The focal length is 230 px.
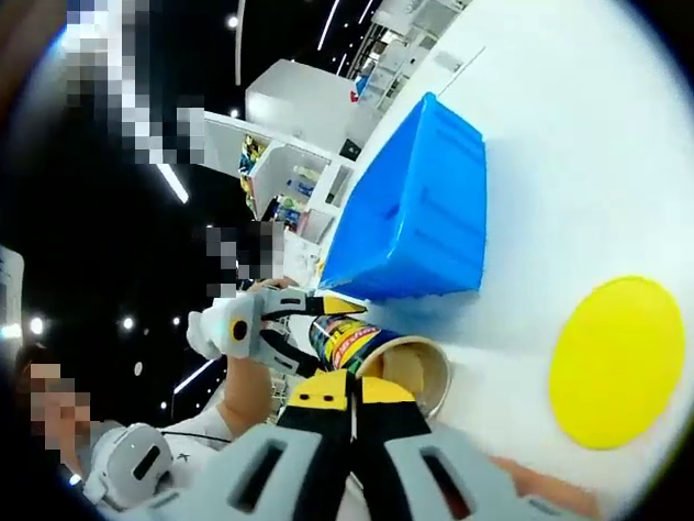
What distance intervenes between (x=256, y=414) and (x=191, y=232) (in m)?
3.837

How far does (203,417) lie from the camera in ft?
1.022

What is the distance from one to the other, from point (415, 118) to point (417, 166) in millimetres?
102

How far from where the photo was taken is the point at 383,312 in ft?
0.888

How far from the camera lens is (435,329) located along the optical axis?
16.8cm

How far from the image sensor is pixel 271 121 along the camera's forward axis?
2721 mm

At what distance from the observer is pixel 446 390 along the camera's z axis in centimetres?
12.5

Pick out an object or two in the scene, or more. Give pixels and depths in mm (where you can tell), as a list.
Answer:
- white table [586,161]
- blue box [417,217]: 122 mm
- yellow lid [614,362]

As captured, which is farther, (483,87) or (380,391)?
(483,87)

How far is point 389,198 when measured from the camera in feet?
1.079

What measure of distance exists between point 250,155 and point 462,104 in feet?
4.133

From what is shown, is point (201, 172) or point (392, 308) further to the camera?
point (201, 172)

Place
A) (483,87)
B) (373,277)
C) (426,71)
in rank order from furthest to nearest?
(426,71), (483,87), (373,277)

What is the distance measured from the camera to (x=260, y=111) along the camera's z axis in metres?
2.592

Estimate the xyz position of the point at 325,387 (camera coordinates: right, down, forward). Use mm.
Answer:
(-9, 53, 86)

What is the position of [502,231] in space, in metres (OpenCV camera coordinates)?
(0.106, -0.020, 0.132)

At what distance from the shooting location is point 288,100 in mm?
2400

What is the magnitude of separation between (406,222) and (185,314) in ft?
16.335
